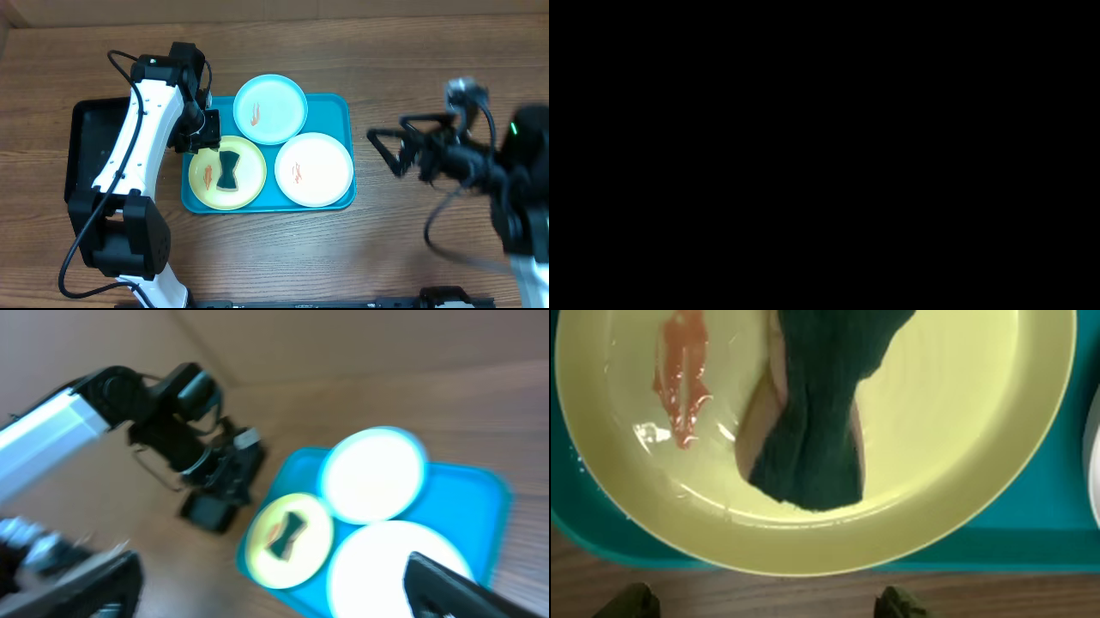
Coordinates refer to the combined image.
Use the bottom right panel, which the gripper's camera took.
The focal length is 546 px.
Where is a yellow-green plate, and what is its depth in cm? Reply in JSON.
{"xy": [965, 334], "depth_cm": 21.0}
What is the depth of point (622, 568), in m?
0.269
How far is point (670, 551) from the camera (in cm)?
24.9
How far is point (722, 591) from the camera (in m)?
0.283
